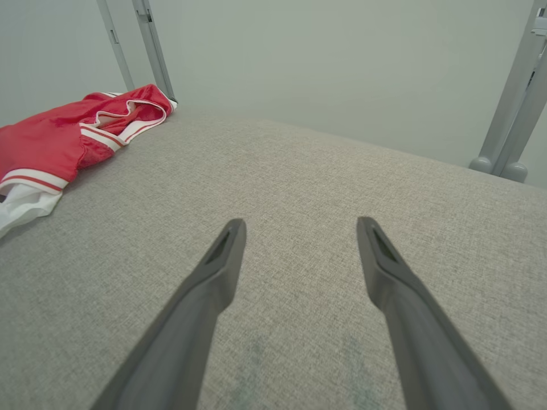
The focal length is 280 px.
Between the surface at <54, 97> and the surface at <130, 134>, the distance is 54 cm.
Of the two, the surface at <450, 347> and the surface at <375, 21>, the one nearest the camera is the surface at <450, 347>.
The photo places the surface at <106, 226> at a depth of 23 cm.
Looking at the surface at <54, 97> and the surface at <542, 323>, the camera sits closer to the surface at <542, 323>.
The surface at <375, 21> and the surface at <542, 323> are 56 cm apart.
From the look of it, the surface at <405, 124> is 58 cm from the camera.
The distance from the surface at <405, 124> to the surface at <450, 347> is 60 cm.
